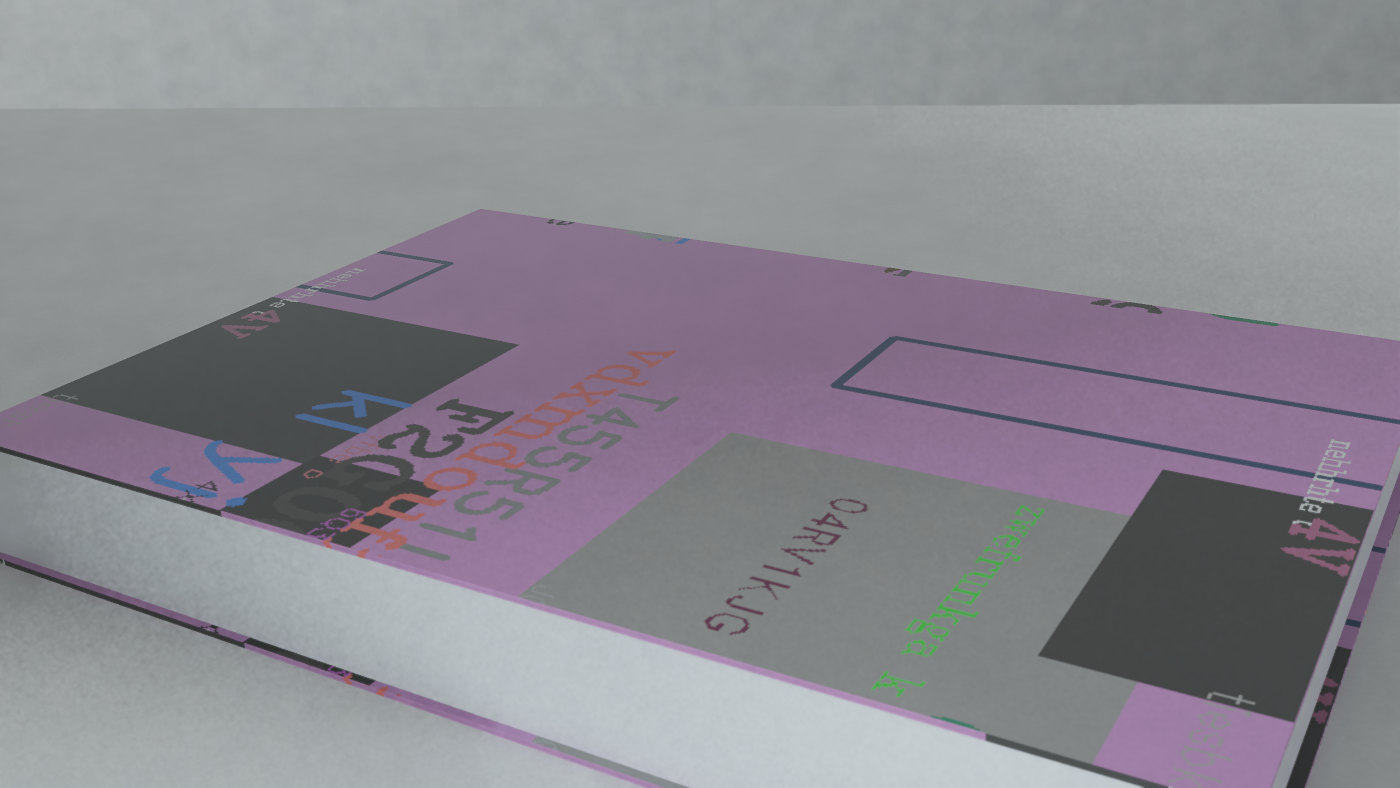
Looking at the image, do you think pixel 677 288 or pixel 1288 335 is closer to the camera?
pixel 1288 335

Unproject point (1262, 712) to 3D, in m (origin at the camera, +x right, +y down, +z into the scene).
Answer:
(0.060, 0.034, 0.163)

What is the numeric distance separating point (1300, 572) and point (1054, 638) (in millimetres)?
36

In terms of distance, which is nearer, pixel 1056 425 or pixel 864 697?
pixel 864 697

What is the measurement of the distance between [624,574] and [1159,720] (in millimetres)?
68

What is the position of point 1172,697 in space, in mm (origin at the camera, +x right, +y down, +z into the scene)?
(51, 33, 166)

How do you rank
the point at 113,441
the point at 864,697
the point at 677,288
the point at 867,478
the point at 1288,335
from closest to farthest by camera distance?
the point at 864,697, the point at 867,478, the point at 113,441, the point at 1288,335, the point at 677,288

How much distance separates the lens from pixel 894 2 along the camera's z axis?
129.64 inches

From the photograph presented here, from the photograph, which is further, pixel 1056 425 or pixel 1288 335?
pixel 1288 335

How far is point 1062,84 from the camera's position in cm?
339.2

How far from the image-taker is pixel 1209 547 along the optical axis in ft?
0.641

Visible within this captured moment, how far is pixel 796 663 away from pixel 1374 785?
74 millimetres

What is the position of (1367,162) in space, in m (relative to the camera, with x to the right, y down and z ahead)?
(0.194, -0.067, 0.445)

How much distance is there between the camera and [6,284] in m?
0.383

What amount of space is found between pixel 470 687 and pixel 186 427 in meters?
0.072

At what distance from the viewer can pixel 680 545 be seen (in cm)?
20.0

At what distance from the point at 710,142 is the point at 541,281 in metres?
0.204

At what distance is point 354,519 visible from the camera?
0.210 metres

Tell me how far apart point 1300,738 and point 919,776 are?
0.054 m

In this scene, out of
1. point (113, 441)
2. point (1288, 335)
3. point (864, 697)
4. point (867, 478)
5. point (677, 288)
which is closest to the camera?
point (864, 697)

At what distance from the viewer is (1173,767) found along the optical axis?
0.154 metres

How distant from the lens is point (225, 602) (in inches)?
8.82

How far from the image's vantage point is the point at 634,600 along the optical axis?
18.8cm
